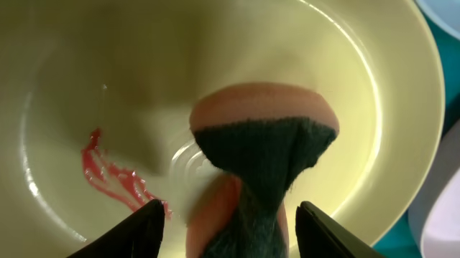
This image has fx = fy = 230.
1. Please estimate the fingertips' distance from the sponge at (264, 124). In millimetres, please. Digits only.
42
